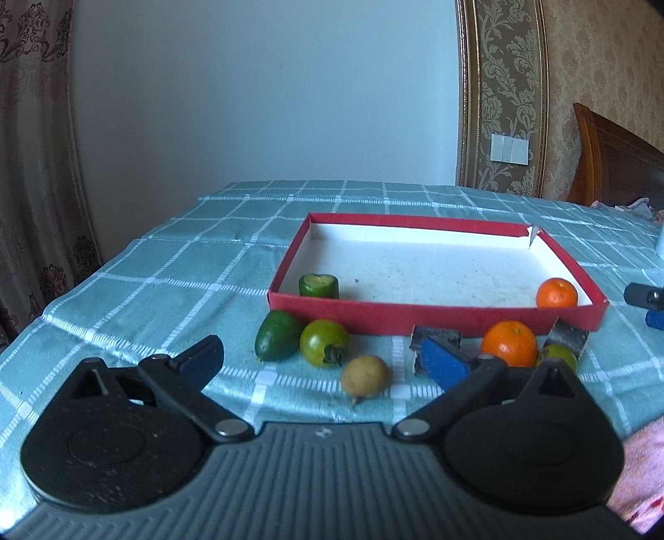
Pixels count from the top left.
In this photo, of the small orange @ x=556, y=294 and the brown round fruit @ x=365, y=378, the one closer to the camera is the brown round fruit.
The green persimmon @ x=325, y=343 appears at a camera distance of 8 inches.
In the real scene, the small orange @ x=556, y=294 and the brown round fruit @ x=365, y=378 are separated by 8 inches, point to point.
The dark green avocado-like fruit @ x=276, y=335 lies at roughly 8 inches from the camera.
